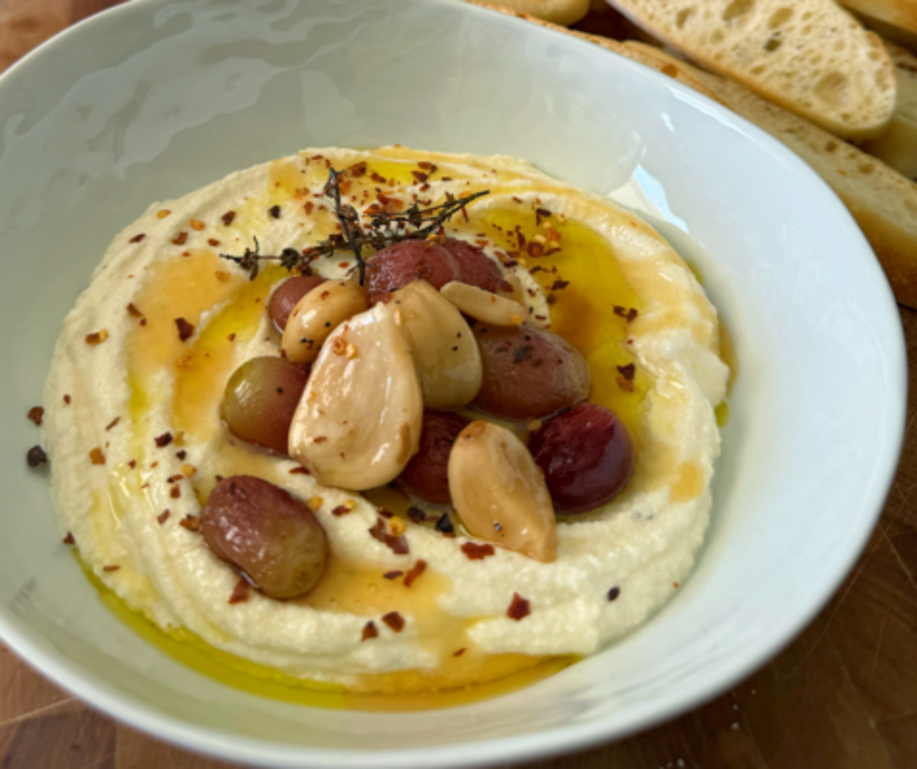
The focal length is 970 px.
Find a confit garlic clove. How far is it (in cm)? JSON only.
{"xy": [360, 406], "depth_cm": 16.8}
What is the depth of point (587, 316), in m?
0.201
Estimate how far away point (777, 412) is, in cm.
19.0
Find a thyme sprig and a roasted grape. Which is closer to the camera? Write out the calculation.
Thyme sprig: at (362, 231), depth ≈ 20.5 cm
Roasted grape: at (266, 535), depth ≈ 15.9 cm
Comparison: 15.9 < 20.5
Closer: roasted grape
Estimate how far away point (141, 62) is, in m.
0.218
